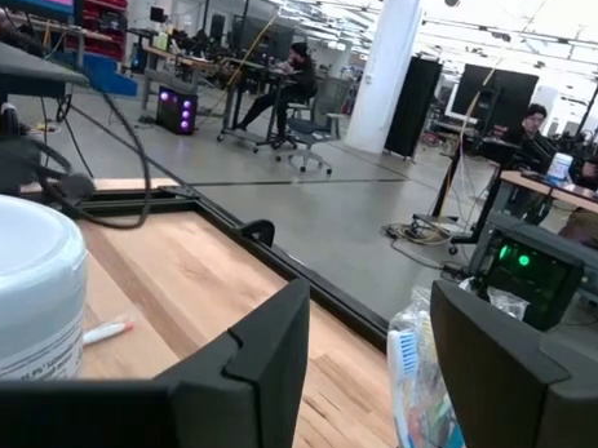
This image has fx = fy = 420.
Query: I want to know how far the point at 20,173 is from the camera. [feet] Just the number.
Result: 1.0
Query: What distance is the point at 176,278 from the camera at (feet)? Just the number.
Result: 1.9
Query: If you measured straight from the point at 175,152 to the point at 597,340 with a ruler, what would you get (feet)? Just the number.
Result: 12.8
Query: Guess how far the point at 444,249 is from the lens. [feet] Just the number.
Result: 11.7
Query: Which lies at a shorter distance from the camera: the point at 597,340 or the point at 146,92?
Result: point at 597,340
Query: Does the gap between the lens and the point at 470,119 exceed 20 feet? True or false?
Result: False.
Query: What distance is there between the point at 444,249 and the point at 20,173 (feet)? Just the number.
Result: 11.7
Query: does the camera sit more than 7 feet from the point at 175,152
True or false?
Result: True.
